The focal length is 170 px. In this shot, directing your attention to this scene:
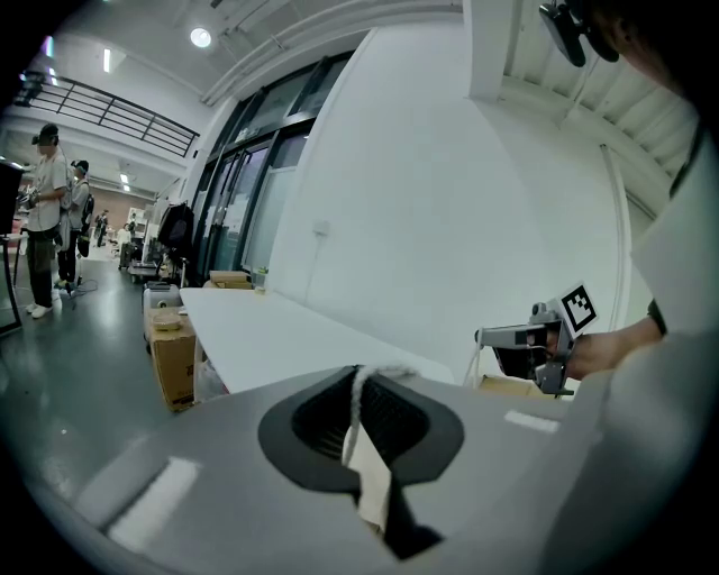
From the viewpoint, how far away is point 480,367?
66.8 centimetres

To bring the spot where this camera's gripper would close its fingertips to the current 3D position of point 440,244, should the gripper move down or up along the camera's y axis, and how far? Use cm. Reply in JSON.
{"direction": "up", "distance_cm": 23.7}

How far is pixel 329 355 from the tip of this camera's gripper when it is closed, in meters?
0.462

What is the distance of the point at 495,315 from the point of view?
67.4cm

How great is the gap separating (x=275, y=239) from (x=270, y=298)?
17.56 inches

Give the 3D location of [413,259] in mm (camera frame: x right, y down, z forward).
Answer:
(299, -107, 831)

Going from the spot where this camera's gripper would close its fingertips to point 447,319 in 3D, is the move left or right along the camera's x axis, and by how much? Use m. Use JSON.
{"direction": "right", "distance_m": 0.444}

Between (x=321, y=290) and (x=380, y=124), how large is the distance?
47.98 inches

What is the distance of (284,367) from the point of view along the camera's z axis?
1.279 feet

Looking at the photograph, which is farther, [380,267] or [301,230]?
[301,230]

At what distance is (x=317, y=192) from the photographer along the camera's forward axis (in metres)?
1.069

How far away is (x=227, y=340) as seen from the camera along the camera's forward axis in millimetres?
417

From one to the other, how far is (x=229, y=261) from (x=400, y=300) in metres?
2.253

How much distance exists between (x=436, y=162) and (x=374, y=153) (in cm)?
39.2

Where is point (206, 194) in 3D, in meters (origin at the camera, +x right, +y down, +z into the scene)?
(-2.865, -1.660, 2.415)

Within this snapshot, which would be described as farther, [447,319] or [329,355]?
[447,319]

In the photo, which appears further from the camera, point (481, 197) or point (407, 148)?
point (407, 148)

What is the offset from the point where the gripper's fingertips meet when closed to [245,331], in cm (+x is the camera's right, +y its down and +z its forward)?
(-38.3, 12.2, 39.9)

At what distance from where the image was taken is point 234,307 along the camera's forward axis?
687 mm

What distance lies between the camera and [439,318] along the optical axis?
771 mm

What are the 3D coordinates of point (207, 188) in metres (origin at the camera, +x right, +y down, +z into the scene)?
(-2.915, -1.835, 2.447)

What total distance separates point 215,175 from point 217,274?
9.450 ft

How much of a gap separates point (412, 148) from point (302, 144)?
61.61 inches

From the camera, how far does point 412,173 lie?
84.3 centimetres

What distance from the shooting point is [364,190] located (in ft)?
3.106
